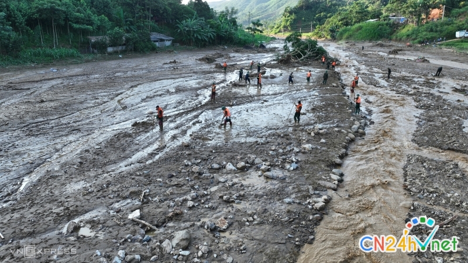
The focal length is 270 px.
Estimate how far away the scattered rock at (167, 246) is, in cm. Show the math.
Edge pixels: (166, 239), (166, 253)
Real span ≈ 32.3 cm
Span in pixels = 253 - 239 = 14 px
Depth = focal length × real span / span in pixels = 270 × 32.3 / 14 = 622.9 cm
